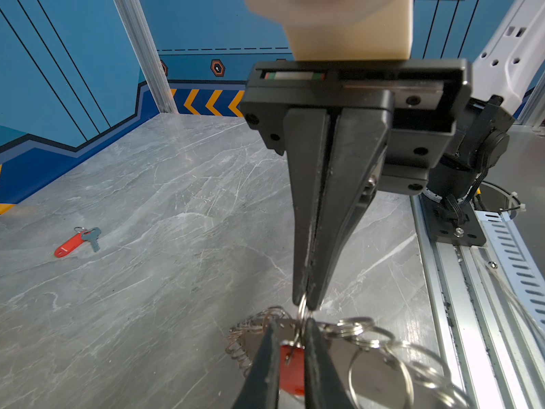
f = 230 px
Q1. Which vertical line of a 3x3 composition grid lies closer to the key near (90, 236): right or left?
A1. left

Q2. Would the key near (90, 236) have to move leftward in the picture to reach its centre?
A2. no

